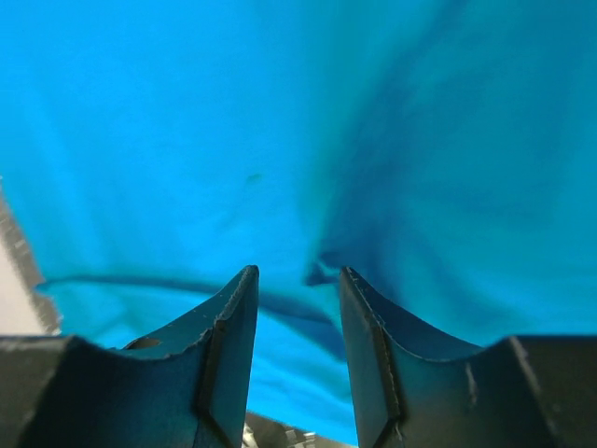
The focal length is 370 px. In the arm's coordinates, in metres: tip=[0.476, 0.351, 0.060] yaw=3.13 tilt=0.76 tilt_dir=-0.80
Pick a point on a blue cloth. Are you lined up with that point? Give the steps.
Blue cloth: pixel (409, 142)
Spot straight below the gripper: (345, 242)
Error right in the image: about 0.027 m
Error up in the image: about 0.050 m
Image right, in the arm's axes = (cos(yaw), sin(yaw)) = (cos(3.13), sin(3.13)) = (-1.000, 0.012)
Image up, in the arm's axes = (-sin(yaw), cos(yaw)) = (-0.012, -1.000)
Move = error right * image right + error up * image up = 0.027 * (-1.000, 0.012) + 0.050 * (-0.012, -1.000) = (-0.028, -0.050) m
New position = tip + move = (0.476, 0.351) + (-0.028, -0.050) = (0.448, 0.301) m
Length of the move = sqrt((-0.028)^2 + (-0.050)^2) = 0.057 m
Lined up (within 0.02 m)? 0.057 >= 0.02, so no
